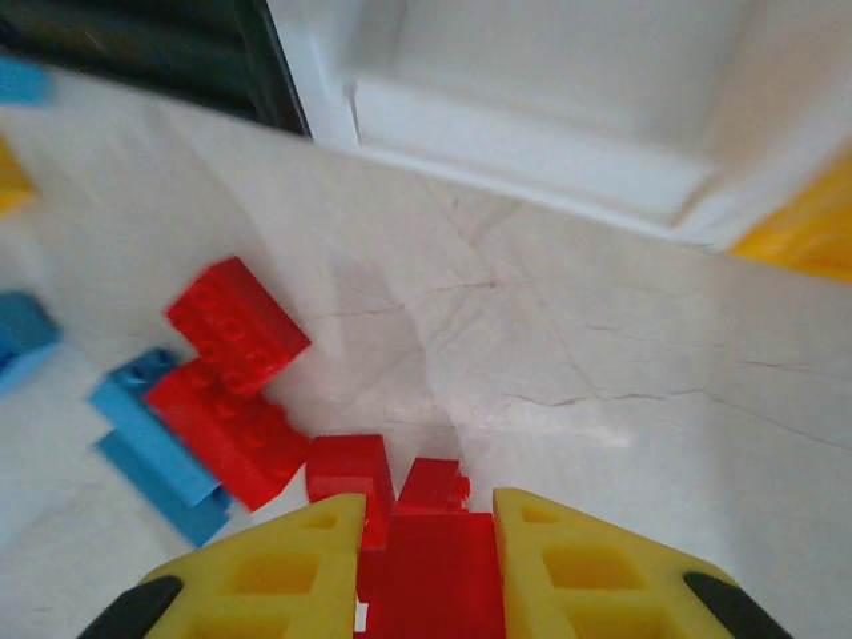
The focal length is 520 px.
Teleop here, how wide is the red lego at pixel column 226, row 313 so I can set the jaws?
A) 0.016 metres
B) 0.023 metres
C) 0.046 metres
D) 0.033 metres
C
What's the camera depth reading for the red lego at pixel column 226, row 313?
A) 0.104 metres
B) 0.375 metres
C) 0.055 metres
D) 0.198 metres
D
